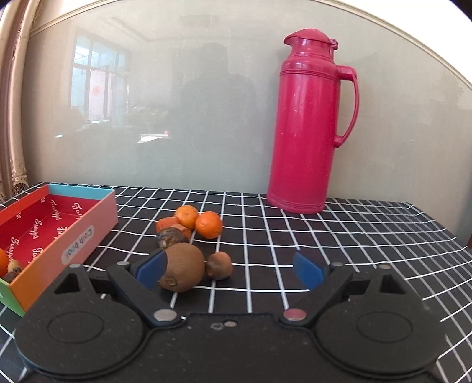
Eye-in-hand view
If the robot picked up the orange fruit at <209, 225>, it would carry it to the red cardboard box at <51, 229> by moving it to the left in the frame.
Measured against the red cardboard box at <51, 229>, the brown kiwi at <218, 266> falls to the right in the image.
